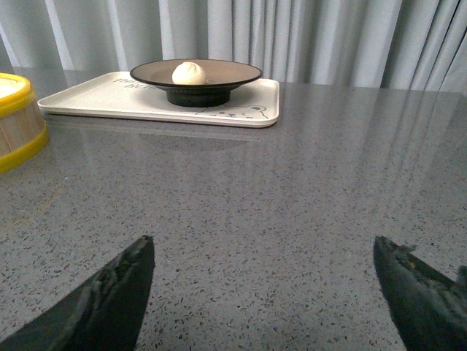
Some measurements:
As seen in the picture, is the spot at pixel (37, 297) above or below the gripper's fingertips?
Below.
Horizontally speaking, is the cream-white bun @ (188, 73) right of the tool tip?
No.
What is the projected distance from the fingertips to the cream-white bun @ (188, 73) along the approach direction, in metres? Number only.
0.429
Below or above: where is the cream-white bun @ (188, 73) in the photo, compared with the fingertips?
Above.
